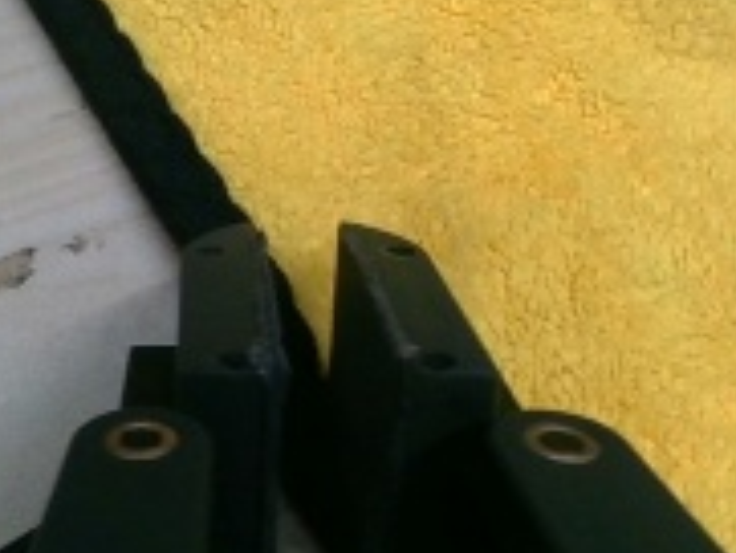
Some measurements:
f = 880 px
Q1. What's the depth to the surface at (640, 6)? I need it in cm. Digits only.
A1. 16.3

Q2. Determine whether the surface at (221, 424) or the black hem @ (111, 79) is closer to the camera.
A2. surface at (221, 424)

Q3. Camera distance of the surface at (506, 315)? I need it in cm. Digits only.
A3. 12.6

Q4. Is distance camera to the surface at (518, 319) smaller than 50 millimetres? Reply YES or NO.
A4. NO

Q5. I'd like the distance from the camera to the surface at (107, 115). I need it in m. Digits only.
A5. 0.128

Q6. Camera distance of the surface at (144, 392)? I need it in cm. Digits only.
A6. 8.2

